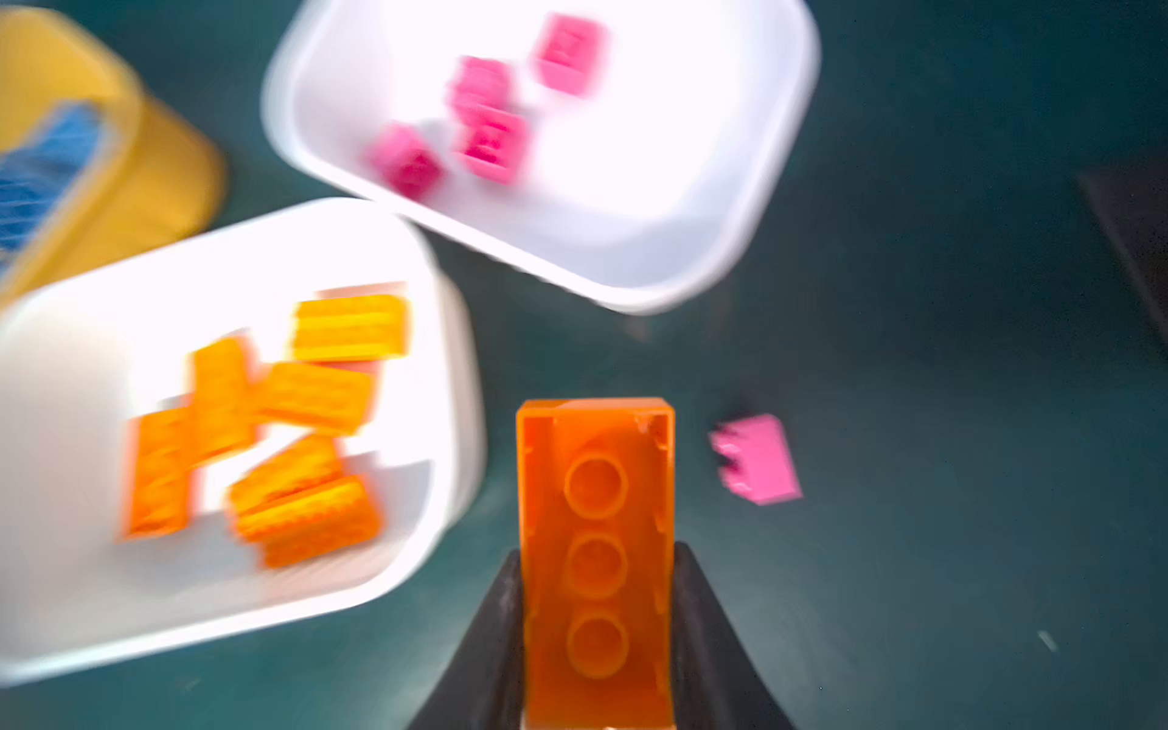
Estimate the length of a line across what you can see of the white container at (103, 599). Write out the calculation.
Actual span ≈ 17.5 cm
Edges: (174, 245), (262, 626)
Apparent span = √((262 - 174)² + (626 - 245)²) = 391 px
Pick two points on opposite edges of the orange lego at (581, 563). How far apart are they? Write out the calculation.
Actual span ≈ 3.1 cm
Edges: (522, 563), (672, 563)
Apparent span = 672 - 522 = 150 px
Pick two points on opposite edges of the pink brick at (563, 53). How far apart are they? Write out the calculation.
Actual span ≈ 3.6 cm
Edges: (537, 47), (597, 61)
Apparent span = √((597 - 537)² + (61 - 47)²) = 62 px
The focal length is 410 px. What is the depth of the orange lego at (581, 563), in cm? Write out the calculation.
Distance from the camera = focal length × actual span / apparent span = 410 × 3.1 / 150 = 8.5 cm
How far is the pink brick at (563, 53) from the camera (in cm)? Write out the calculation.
Distance from the camera = focal length × actual span / apparent span = 410 × 3.6 / 62 = 23.8 cm
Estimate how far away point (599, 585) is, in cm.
8.3
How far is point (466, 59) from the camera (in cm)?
24.6
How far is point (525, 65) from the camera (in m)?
0.264
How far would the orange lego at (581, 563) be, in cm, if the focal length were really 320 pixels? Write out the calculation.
Distance from the camera = focal length × actual span / apparent span = 320 × 3.1 / 150 = 6.6 cm
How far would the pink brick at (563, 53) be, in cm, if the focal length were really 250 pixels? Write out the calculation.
Distance from the camera = focal length × actual span / apparent span = 250 × 3.6 / 62 = 14.5 cm
